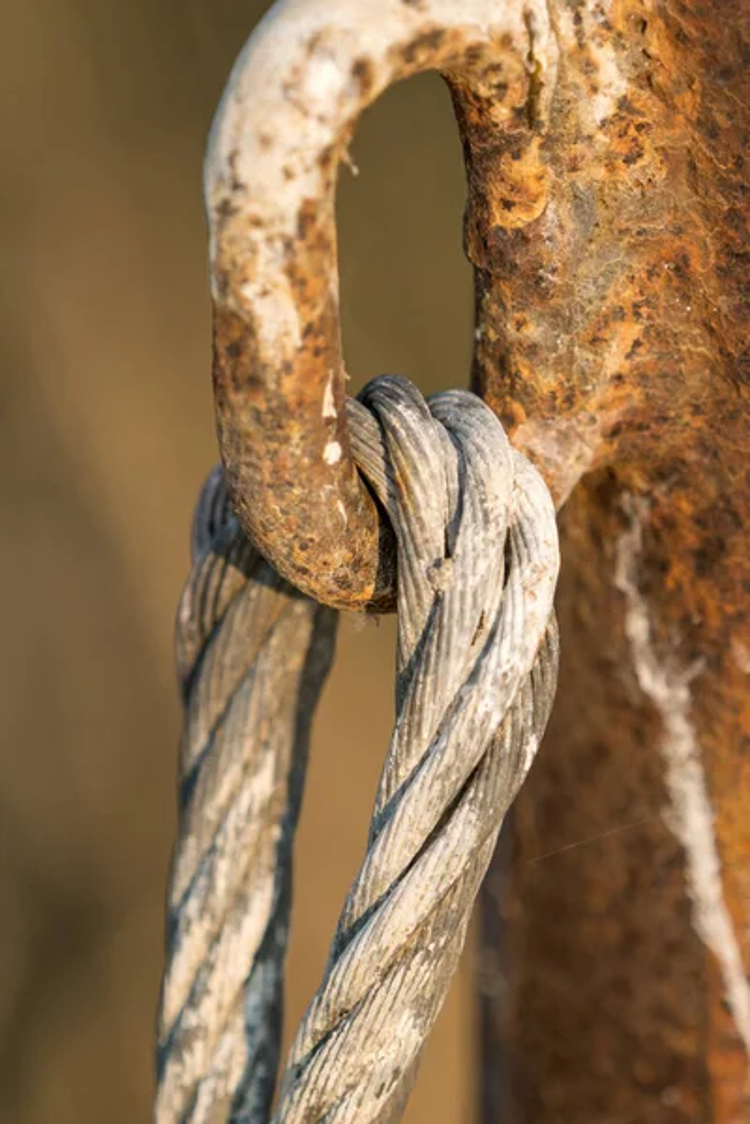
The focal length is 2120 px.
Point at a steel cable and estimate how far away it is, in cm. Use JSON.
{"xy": [417, 795], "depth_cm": 22.2}
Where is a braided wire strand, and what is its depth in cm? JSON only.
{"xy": [233, 819], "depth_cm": 25.5}
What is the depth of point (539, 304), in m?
0.240
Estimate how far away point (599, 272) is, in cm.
24.0
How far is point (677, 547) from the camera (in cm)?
25.9
